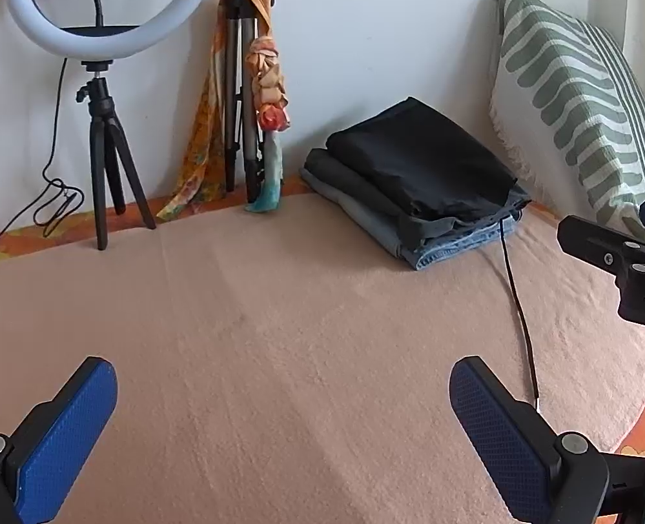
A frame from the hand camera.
Find the depth of the tripod seen at 108,29.
Answer:
34.3 centimeters.
What depth does the camera see the peach blanket seen at 266,332 at?
Answer:
35.7 centimeters.
Taking depth into account, what's the distance between the peach blanket seen at 266,332 and the tripod seen at 108,29?
Answer:
37.6 centimeters.
Which is further into the scene, point 532,19 or point 81,407?
Answer:
Point 532,19.
If you stretched a string from point 229,327 straight to point 206,399, how long would it be?
Answer:
8.4 centimeters.
Give me the depth of point 103,228.
Answer:
44.0 centimeters.
Let me know the depth of point 229,327.
Answer:
35.8 centimeters.
